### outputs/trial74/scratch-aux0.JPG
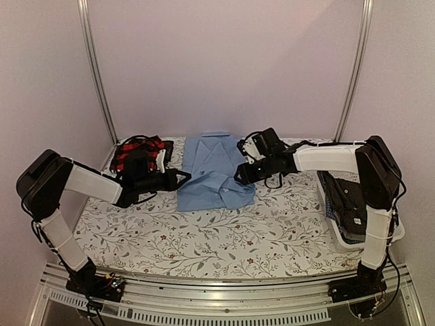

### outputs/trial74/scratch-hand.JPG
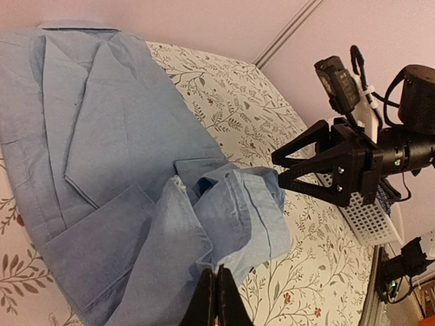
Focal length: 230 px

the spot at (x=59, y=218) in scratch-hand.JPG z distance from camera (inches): 6
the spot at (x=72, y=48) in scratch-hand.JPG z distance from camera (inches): 10
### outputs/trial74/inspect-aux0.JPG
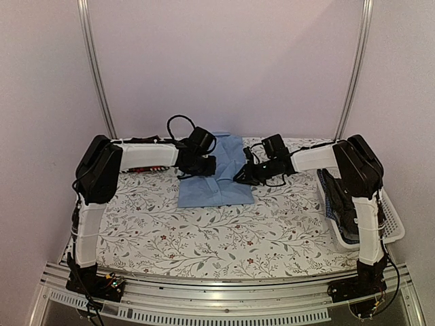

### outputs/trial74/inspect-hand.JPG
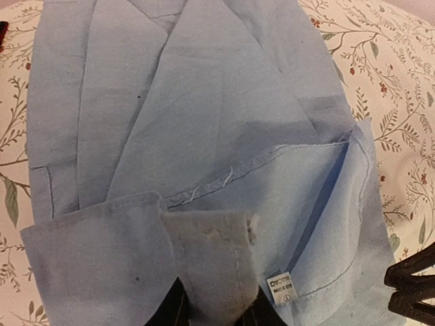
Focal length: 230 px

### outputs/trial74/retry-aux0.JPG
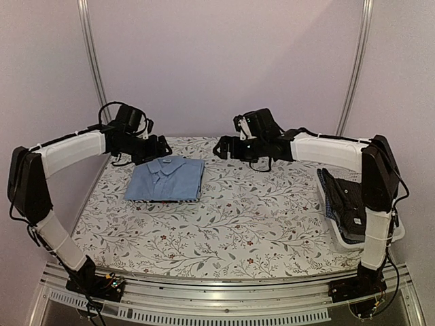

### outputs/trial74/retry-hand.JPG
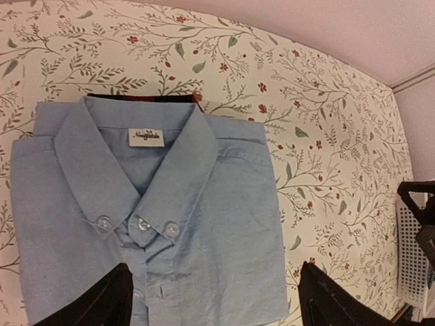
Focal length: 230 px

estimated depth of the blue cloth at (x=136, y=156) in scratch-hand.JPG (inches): 9
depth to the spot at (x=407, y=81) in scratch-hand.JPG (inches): 7
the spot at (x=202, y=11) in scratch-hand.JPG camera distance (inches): 18
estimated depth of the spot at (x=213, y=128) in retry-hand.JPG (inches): 10
